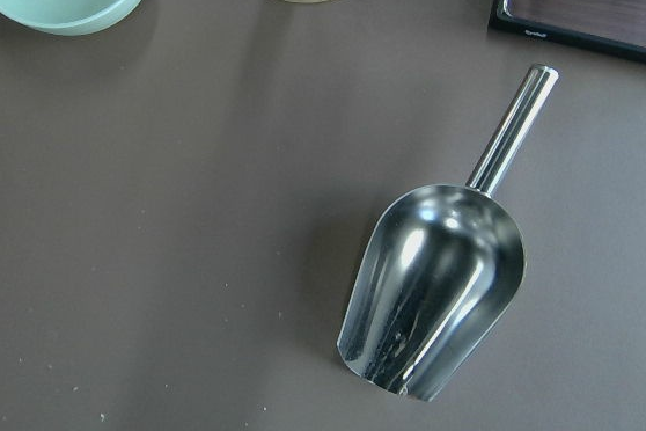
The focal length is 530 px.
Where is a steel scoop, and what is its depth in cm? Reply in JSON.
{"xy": [432, 286], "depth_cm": 35.9}
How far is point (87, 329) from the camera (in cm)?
38.2
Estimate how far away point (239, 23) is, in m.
0.424
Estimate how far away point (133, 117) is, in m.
0.412
